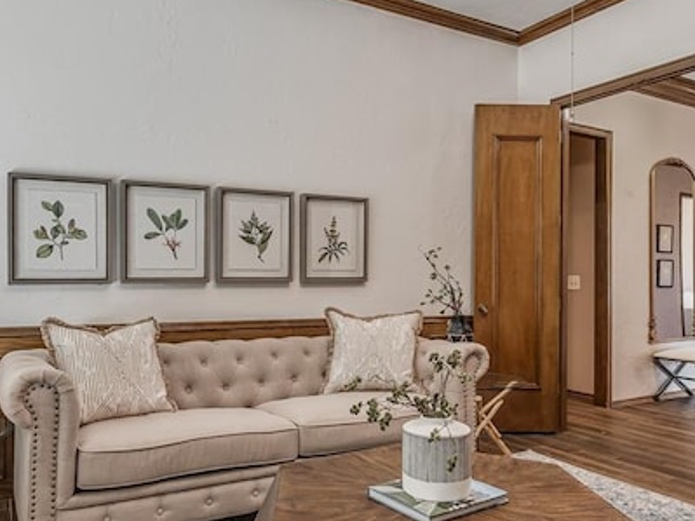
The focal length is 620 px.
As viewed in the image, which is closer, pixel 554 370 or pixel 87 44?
pixel 87 44

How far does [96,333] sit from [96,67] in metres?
1.53

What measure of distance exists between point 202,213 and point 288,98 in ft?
3.20

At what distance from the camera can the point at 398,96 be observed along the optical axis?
4.60 meters

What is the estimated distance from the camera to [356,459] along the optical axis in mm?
2391

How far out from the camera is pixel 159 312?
3686 millimetres

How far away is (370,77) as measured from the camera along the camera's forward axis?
14.7 feet

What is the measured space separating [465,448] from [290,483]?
24.1 inches

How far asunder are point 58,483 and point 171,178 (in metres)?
1.89

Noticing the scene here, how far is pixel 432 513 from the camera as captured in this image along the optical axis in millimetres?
1802

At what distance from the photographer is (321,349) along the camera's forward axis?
3.82 m

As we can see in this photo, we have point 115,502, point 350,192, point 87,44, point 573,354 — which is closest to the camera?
point 115,502

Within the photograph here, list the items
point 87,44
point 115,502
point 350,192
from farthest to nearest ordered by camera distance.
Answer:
point 350,192
point 87,44
point 115,502

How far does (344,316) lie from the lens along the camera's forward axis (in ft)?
12.7

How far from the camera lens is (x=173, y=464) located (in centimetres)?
261

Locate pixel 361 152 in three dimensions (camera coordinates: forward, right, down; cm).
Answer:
(443, 10, -76)

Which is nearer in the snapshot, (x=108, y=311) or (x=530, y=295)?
(x=108, y=311)

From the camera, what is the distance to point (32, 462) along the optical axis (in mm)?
2417

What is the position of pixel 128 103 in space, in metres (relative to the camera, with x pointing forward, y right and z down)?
(3.61, -1.26, -0.90)

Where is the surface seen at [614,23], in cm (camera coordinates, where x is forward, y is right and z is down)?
(449, 190, -169)

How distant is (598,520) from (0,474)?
290cm

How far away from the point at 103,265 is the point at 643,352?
505cm
